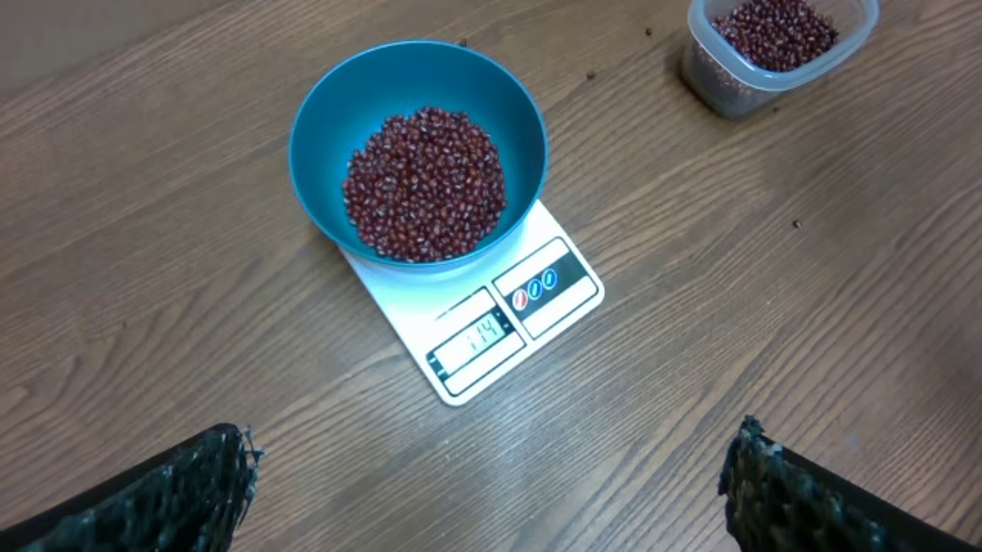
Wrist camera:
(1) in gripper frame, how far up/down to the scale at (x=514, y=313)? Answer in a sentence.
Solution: The up/down offset of the scale at (x=514, y=313) from the tool axis, in the gripper's frame, is 11.9 centimeters down.
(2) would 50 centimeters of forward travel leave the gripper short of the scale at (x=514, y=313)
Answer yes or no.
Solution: No.
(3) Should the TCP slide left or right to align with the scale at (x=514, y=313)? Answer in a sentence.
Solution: Relative to my fingers, the scale at (x=514, y=313) is on my right.
